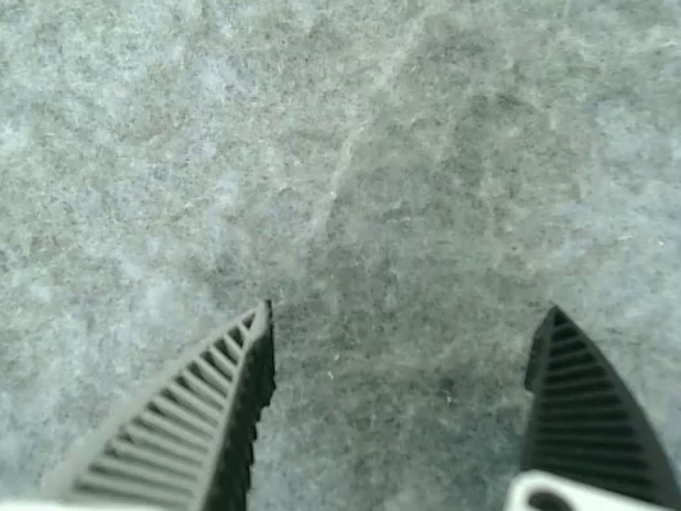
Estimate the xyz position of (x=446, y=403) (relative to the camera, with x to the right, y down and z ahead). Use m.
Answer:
(0.030, 0.042, 0.166)

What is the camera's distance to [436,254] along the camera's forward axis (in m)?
0.174

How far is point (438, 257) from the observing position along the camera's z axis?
0.173m

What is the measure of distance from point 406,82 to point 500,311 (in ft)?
0.259

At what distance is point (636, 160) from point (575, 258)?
35mm

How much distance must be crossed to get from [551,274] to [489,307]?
0.066ft

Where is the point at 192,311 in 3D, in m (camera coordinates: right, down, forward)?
(-0.048, 0.018, 0.185)

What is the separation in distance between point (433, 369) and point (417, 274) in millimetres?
28

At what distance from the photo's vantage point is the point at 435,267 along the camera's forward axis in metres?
0.173

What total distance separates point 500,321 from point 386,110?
0.075 meters

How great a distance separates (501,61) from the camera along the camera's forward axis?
0.605 ft

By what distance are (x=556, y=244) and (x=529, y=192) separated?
1.8 centimetres

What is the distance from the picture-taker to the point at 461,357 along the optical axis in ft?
0.550

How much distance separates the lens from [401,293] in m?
0.173

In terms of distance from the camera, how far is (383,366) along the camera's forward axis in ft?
0.556

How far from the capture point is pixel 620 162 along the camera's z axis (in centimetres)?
17.3

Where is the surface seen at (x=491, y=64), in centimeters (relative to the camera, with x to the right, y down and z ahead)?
(4.8, -6.1, 18.5)

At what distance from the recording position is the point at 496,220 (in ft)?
0.569
